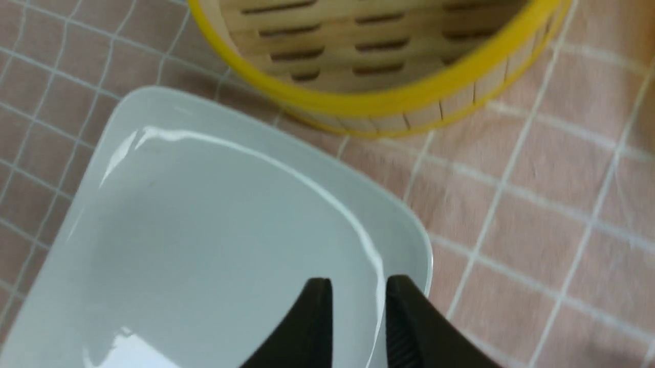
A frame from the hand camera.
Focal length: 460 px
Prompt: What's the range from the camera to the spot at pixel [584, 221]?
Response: 25.4 cm.

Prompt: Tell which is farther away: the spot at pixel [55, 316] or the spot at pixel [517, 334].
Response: The spot at pixel [55, 316].

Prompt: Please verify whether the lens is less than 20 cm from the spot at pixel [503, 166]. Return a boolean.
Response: False

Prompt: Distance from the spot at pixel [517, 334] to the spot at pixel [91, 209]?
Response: 28.7 cm.

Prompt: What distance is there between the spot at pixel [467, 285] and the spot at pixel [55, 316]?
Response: 27.8 cm.

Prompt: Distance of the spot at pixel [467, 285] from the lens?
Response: 26.7 cm.

